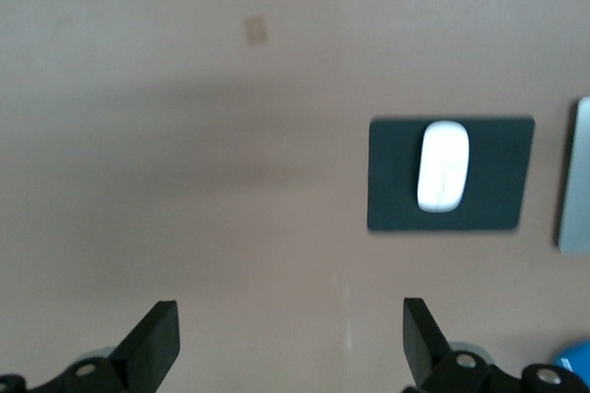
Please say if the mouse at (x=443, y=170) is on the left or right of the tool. Right
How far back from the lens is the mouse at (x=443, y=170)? 48.0 cm
